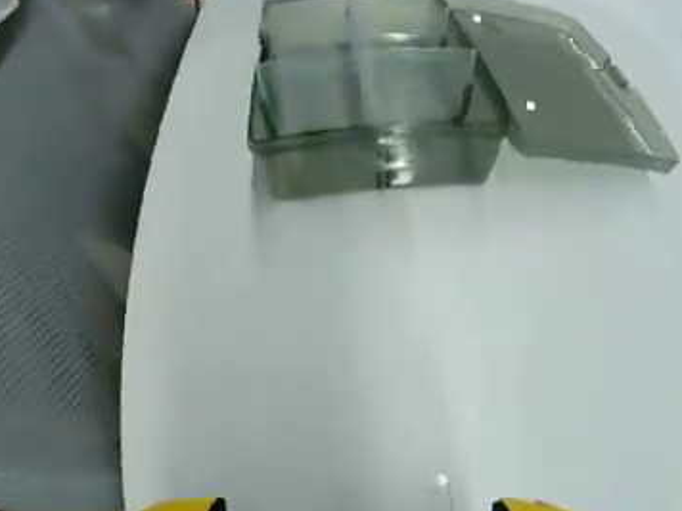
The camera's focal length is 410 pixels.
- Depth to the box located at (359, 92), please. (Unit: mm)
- approx. 211 mm
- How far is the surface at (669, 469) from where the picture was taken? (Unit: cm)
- approx. 12.4 cm
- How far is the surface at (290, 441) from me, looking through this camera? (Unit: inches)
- approx. 5.9 in
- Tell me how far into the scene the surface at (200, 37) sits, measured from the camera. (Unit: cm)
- approx. 31.1 cm
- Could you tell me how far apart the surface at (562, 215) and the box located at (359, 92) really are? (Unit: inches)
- approx. 5.0 in
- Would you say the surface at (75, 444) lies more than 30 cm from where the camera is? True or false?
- false
